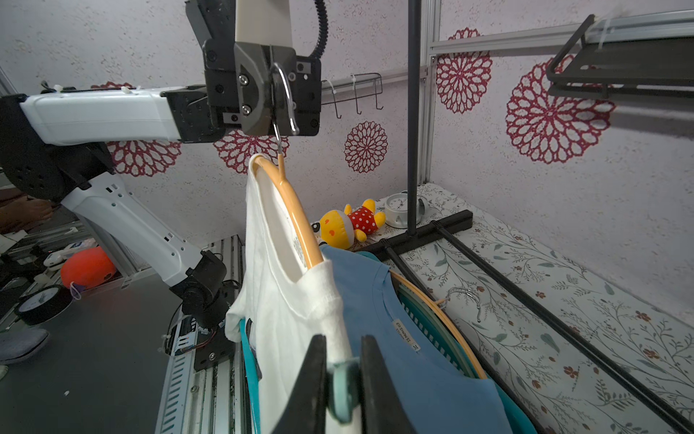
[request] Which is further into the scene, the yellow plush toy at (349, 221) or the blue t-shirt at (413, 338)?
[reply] The yellow plush toy.
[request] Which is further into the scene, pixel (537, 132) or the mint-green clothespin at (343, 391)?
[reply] Pixel (537, 132).
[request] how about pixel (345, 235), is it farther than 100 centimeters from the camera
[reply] no
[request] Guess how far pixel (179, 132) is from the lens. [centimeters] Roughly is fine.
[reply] Maybe 29 centimeters.
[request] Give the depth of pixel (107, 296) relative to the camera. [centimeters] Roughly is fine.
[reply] Depth: 65 centimeters.
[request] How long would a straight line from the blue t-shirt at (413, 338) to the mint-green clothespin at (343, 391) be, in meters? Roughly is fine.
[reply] 0.29 meters
